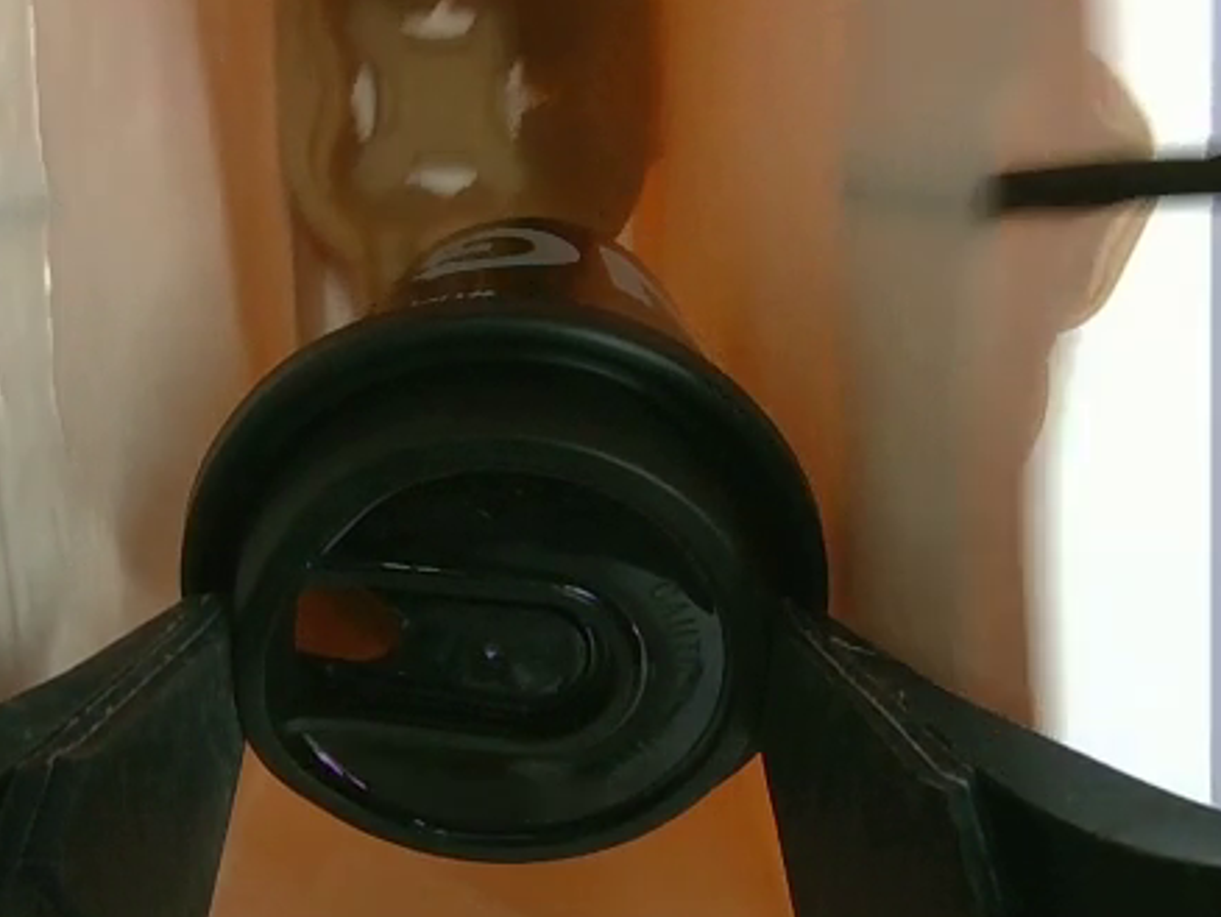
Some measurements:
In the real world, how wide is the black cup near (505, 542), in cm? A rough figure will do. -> My estimate is 8 cm.
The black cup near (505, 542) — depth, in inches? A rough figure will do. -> Close to 5 in.
